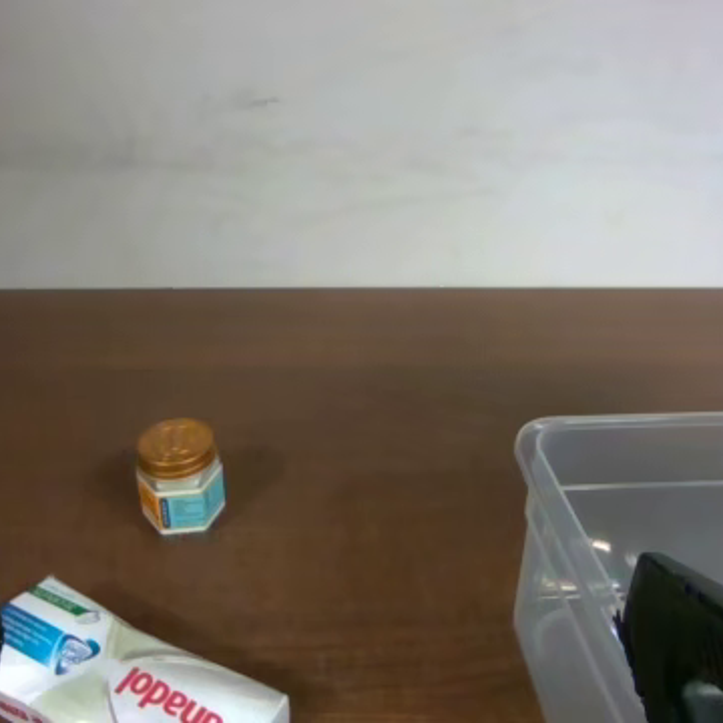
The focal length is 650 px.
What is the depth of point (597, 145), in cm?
56.9
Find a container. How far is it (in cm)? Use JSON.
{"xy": [205, 689], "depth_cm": 23.5}
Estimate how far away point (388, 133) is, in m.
0.56
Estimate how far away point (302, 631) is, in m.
0.29
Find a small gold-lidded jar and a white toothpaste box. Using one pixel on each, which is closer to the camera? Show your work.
Small gold-lidded jar: at (179, 474), depth ~ 32.4 cm
White toothpaste box: at (141, 679), depth ~ 23.6 cm
Compare the depths: 23.6 < 32.4
Answer: white toothpaste box
